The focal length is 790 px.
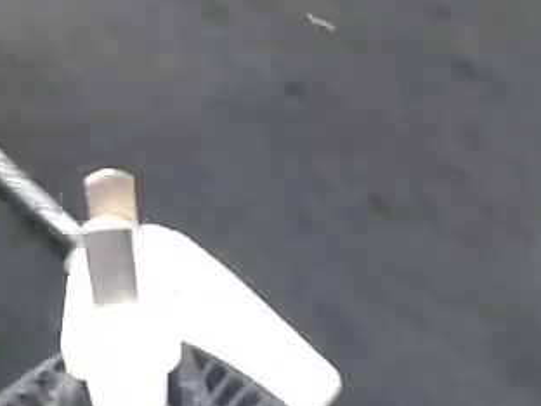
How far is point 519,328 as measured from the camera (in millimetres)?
187

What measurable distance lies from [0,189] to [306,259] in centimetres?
7.2

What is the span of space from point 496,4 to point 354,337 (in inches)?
3.65

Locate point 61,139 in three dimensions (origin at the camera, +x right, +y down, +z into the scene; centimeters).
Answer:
(-4.8, -1.5, 18.0)

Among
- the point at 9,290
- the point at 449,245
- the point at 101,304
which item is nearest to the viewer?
the point at 101,304

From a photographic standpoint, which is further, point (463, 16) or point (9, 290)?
point (463, 16)

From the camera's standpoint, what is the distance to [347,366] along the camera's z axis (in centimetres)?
17.8

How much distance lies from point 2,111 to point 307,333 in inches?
3.42

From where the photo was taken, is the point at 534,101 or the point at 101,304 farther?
the point at 534,101

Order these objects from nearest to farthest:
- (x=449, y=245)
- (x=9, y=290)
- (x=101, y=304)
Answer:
(x=101, y=304), (x=9, y=290), (x=449, y=245)

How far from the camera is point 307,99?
19.3cm

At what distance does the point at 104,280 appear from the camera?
103 millimetres

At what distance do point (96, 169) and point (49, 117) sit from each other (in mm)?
17

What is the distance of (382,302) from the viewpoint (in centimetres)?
18.3

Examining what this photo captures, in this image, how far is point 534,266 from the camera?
192 millimetres

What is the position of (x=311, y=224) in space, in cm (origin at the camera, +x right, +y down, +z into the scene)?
(0.9, 0.5, 18.5)

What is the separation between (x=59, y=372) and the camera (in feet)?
0.359

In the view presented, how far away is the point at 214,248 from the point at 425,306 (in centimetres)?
5.1

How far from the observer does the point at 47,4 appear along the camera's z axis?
0.188m

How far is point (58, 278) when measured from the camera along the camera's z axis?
0.172 m

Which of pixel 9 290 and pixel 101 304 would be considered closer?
pixel 101 304

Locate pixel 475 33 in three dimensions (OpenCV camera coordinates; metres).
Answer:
(0.050, -0.042, 0.206)

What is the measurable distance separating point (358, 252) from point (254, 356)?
4.3cm
